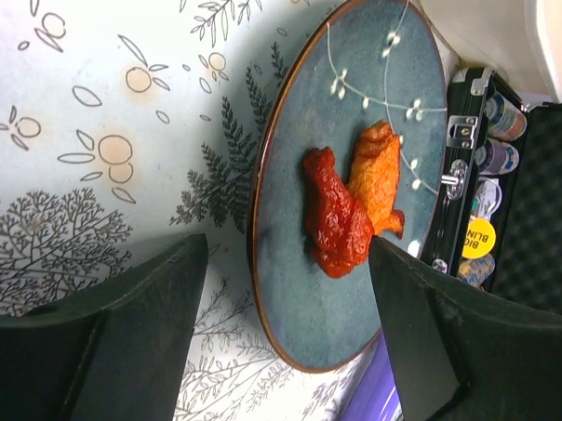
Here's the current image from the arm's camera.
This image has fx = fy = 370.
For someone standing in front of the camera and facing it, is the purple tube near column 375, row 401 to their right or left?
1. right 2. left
2. left
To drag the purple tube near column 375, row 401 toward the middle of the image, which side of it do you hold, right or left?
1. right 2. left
2. left
